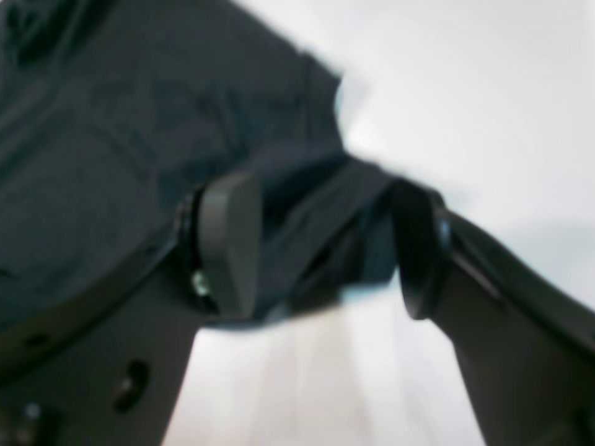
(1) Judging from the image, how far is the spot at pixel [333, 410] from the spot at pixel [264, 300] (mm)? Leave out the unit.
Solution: 60
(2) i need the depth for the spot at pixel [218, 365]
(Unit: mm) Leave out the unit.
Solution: 178
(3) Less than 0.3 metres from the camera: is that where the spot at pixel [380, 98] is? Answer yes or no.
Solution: yes
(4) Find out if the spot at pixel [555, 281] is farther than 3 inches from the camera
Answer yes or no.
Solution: yes
